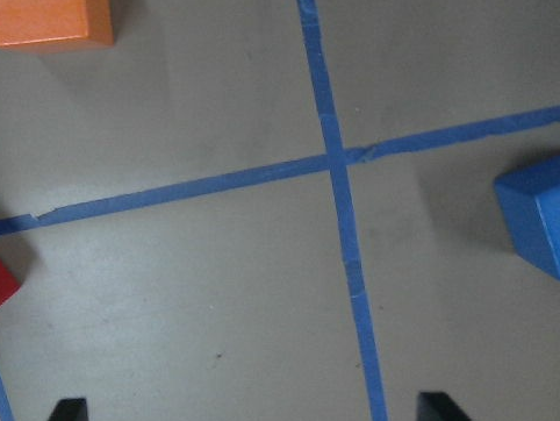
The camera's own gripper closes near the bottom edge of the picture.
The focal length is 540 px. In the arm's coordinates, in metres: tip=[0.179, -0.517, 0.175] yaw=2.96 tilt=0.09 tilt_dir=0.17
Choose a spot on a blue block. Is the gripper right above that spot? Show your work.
Blue block: at (538, 194)
Where the gripper would land: (254, 264)
Gap right in the image ≈ 0.141 m
Gap up in the image ≈ 0.047 m
Image right, in the arm's axes = (cos(yaw), sin(yaw)) = (cos(2.96), sin(2.96)) = (-0.984, 0.181)
Image up, in the arm's axes = (-sin(yaw), cos(yaw)) = (-0.181, -0.984)
Move = gap right × image right + gap up × image up = 0.141 × (-0.984, 0.181) + 0.047 × (-0.181, -0.984) = (-0.147, -0.021) m
New position = tip + move = (0.179, -0.517) + (-0.147, -0.021) = (0.032, -0.538) m
Length of the move = √((-0.147)² + (-0.021)²) = 0.148 m
Lined up (within 0.02 m)? 0.148 ≥ 0.02, so no
